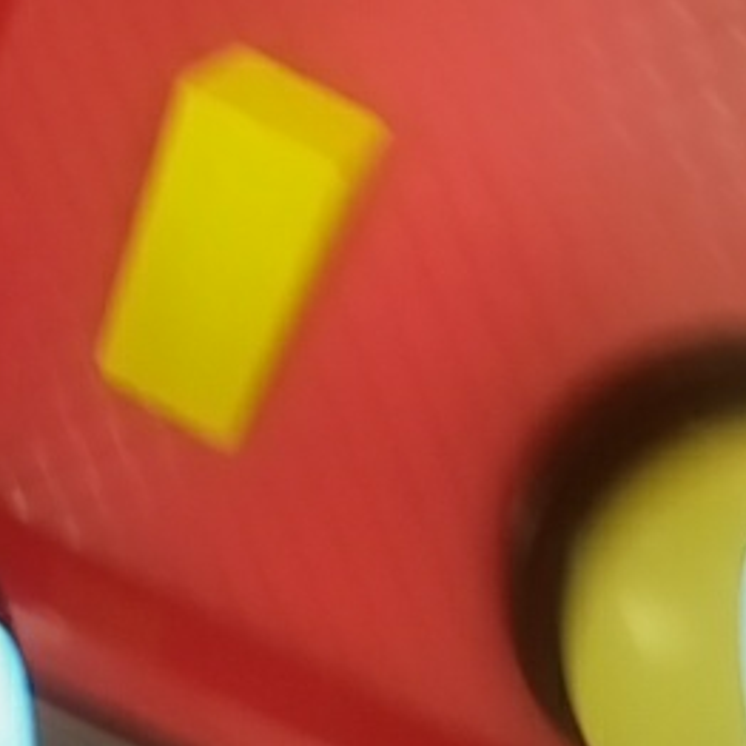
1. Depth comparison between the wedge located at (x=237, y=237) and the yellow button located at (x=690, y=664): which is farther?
the wedge
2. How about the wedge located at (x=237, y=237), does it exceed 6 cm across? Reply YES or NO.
NO
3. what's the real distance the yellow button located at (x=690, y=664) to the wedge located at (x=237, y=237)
9.3 cm
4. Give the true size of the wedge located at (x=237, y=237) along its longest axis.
6.5 cm
